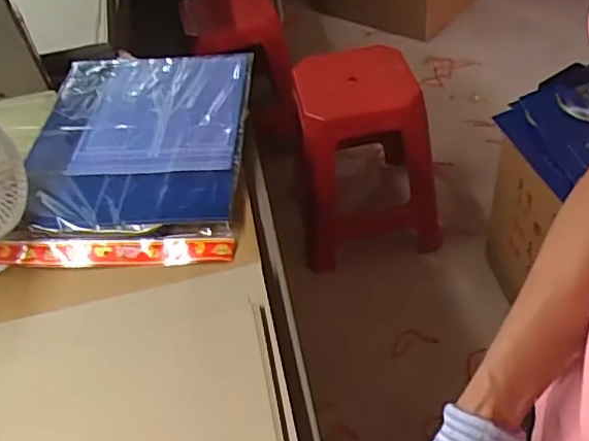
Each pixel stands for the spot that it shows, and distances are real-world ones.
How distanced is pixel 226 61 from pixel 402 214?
759 mm

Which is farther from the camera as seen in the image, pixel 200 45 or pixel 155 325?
pixel 200 45

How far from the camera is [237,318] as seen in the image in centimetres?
59.8

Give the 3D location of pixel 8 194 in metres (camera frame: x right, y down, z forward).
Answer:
(-0.321, -0.030, 0.672)

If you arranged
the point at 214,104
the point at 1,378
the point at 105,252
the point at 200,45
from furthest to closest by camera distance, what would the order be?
the point at 200,45 > the point at 214,104 > the point at 105,252 > the point at 1,378

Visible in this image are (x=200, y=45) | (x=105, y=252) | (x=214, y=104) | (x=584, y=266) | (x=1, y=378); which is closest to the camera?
(x=584, y=266)

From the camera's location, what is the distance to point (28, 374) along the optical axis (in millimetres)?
572

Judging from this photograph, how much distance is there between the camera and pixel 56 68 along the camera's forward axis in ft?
3.197

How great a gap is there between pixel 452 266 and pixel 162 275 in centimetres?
103.6

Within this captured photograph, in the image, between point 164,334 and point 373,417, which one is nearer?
point 164,334

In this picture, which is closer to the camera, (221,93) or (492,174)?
(221,93)

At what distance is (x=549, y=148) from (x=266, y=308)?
2.316 feet

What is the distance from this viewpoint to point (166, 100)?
87.4 cm

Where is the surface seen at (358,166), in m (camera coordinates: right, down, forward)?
(0.193, -0.164, 1.795)

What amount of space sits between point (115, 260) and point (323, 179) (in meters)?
1.135

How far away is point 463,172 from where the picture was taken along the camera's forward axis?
1813mm

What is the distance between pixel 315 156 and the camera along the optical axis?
5.807ft

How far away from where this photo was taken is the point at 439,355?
4.452ft

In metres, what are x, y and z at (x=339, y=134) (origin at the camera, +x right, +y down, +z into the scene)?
(0.106, -0.201, 1.381)

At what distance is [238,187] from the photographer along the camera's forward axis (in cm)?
70.0

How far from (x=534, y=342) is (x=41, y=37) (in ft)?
5.884

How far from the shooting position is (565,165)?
102.8cm

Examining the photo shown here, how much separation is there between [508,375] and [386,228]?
1167 millimetres
